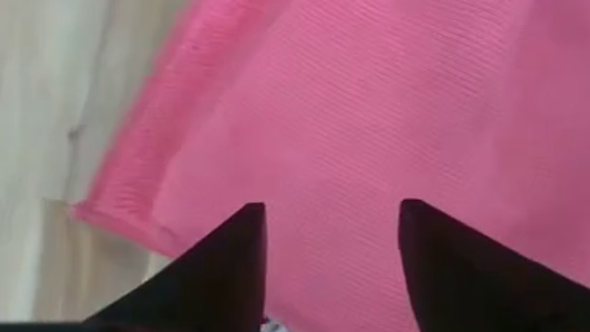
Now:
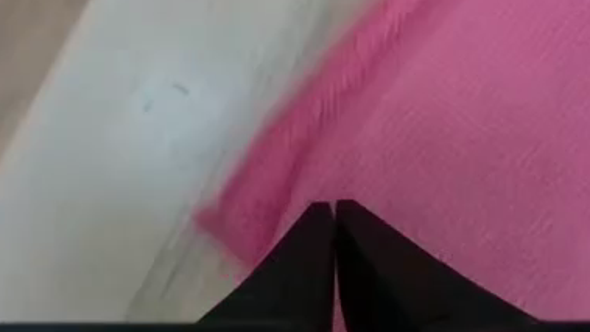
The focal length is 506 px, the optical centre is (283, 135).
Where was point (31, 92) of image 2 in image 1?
out of view
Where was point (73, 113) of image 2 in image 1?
out of view
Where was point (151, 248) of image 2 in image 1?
out of view
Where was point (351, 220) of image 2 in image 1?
on the gripper
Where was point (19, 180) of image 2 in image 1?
out of view
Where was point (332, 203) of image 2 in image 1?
on the gripper
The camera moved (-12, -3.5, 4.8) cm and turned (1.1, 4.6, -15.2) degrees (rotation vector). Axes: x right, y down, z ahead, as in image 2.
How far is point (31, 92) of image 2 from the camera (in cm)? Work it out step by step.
Same point in image 1: out of view, so can't triangulate
Estimated depth ≈ 11.9 cm
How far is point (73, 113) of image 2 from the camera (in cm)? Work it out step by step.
Same point in image 1: out of view, so can't triangulate
Estimated depth ≈ 11.9 cm
